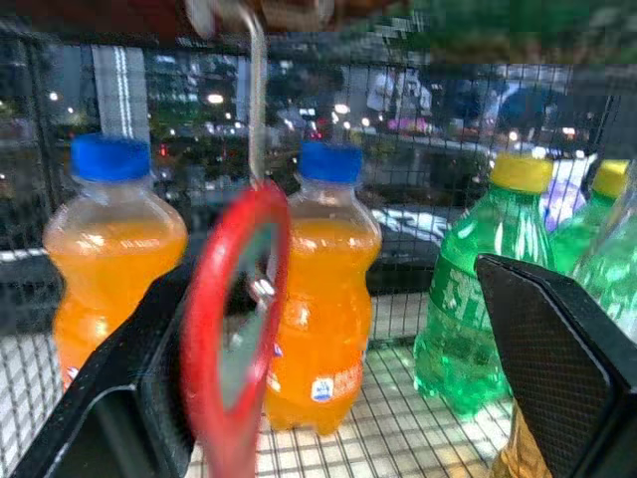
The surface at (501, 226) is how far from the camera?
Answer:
8.8 in.
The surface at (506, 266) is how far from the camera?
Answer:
3.5 in.
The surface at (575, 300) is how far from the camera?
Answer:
2.8 in.
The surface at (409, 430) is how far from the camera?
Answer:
10.0 in.
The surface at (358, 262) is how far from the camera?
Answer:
7.8 in.
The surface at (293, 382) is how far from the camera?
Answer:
8.7 in.
